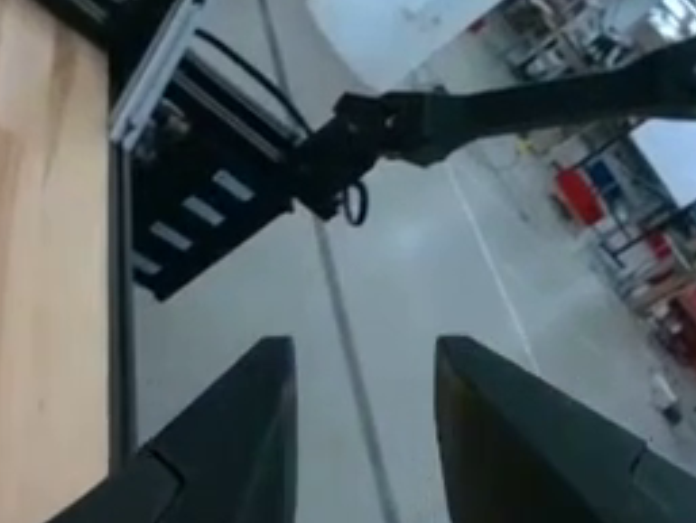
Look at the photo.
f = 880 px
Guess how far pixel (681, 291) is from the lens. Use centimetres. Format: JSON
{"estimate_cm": 514.4}
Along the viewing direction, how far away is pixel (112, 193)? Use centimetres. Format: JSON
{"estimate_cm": 58.5}
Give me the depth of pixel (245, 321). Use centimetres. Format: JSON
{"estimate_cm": 235.1}
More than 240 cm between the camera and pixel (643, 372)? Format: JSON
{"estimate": true}
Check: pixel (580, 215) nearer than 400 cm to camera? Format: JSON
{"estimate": false}
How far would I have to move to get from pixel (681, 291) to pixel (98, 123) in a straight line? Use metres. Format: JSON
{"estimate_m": 4.979}
